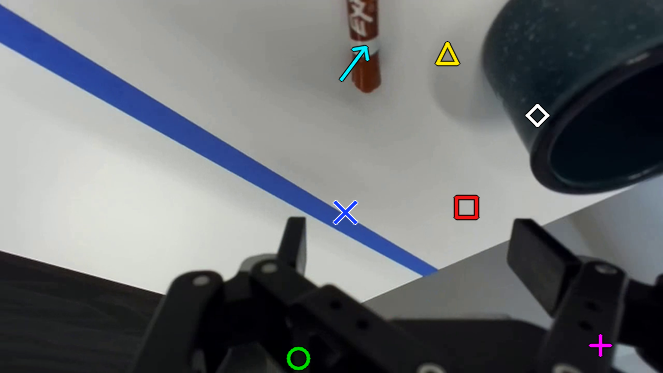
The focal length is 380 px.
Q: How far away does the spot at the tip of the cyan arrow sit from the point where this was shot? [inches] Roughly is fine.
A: Around 9 inches.
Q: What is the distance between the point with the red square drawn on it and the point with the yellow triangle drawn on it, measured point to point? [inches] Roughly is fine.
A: Roughly 7 inches in a straight line.
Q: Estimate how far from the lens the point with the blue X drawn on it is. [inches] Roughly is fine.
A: It's about 14 inches away.
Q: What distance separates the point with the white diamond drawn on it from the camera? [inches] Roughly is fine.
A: Estimated at 7 inches.
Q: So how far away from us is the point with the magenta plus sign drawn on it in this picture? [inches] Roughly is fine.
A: About 3 inches.
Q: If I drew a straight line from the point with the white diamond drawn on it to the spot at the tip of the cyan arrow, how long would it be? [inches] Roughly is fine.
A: Looks like 4 inches.
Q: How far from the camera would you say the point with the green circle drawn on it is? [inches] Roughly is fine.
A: Looks like 4 inches.
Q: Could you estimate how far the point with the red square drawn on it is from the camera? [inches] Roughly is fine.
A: Close to 15 inches.
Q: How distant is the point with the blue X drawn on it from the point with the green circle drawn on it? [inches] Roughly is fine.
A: Close to 11 inches.
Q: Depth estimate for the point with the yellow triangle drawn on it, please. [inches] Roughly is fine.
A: The depth is 9 inches.
